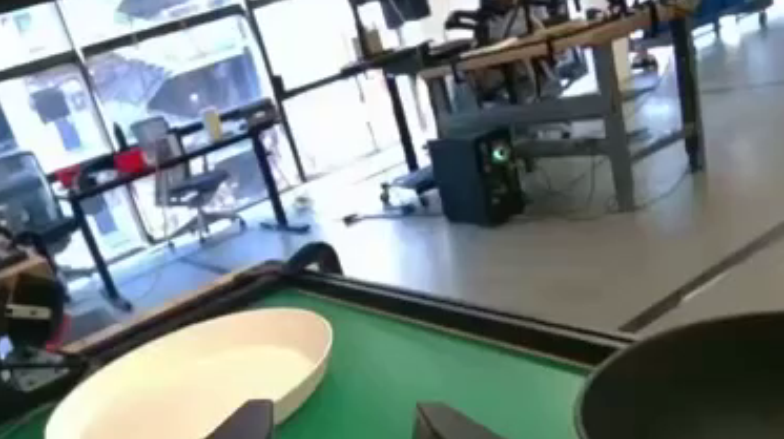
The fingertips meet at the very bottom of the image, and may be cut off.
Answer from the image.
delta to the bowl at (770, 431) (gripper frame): 8.0 inches to the right, 4.0 inches down, 6.8 inches forward
